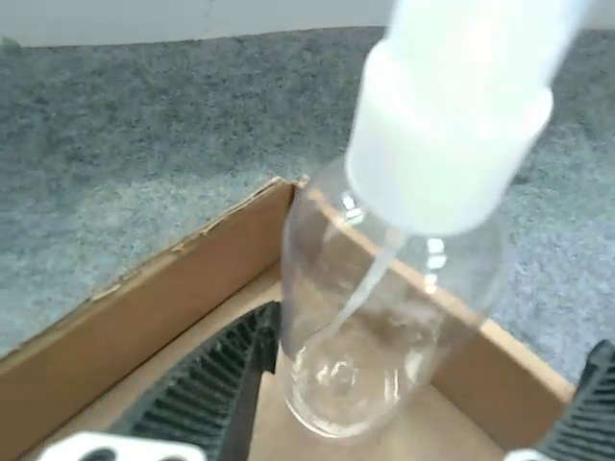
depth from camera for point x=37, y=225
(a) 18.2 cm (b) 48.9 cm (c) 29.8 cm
a
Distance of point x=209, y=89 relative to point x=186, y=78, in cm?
1.5 cm
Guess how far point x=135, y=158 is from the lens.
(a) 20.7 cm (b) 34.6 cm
a
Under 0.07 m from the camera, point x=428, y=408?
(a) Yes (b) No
b
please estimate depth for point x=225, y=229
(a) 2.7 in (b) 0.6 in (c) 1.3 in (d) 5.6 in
d
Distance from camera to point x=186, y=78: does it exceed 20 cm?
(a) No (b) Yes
b
